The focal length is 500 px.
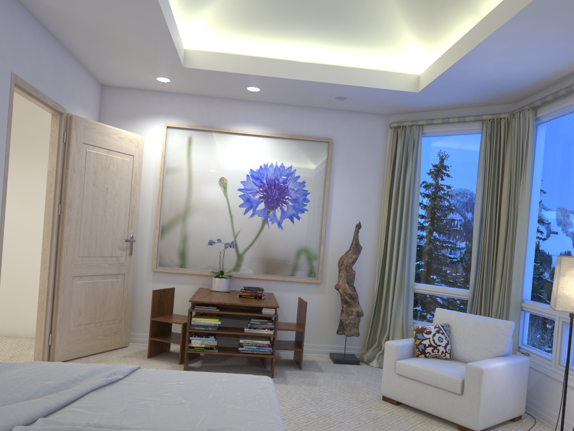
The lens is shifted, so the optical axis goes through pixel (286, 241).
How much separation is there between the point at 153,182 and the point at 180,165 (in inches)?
12.5

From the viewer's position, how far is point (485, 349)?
359 cm

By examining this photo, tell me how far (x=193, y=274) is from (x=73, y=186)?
145cm

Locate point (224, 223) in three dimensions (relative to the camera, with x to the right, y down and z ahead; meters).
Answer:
(-0.62, -0.19, 4.96)

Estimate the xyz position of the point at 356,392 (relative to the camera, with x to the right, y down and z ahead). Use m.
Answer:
(0.55, 1.19, 3.92)

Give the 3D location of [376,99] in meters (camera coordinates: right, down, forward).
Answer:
(0.82, -1.31, 4.55)

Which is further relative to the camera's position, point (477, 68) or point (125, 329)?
point (125, 329)

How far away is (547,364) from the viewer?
3.63 meters

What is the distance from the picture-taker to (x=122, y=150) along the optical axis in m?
4.49

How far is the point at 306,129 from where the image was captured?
5018 mm

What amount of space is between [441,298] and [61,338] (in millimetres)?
3376

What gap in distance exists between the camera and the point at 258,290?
4456mm

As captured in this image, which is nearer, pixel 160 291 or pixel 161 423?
pixel 161 423

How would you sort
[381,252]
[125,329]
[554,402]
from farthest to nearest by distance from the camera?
[381,252]
[125,329]
[554,402]

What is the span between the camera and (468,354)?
12.0 feet

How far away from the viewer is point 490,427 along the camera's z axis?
11.1 feet

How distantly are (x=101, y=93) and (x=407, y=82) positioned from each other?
2.90 metres

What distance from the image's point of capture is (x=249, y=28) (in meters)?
4.04

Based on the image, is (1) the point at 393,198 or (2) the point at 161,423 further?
(1) the point at 393,198

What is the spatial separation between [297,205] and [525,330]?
2346 millimetres

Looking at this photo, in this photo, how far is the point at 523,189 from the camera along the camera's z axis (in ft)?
13.2

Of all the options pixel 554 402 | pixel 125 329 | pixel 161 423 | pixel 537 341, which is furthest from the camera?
pixel 125 329

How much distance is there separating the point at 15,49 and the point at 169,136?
191 centimetres
